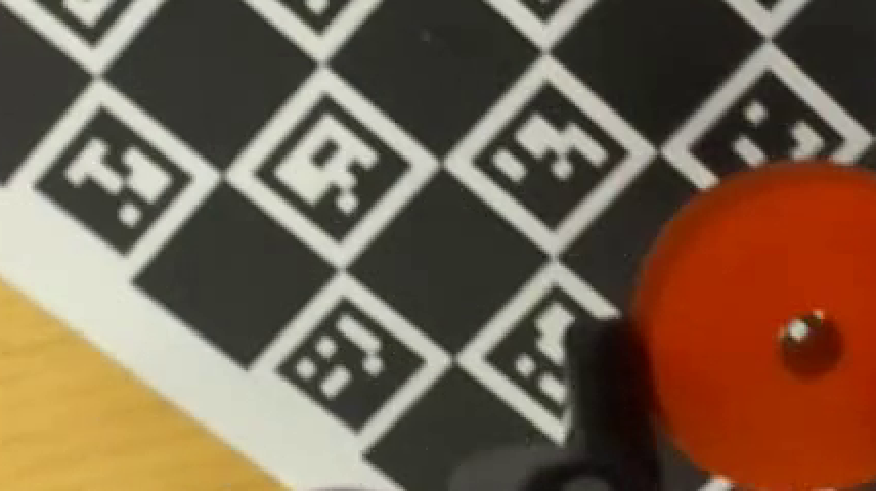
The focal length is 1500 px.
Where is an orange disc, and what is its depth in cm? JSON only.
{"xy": [803, 289], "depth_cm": 16.0}
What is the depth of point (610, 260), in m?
0.200
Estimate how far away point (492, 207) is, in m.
0.197
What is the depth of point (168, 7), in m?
0.186
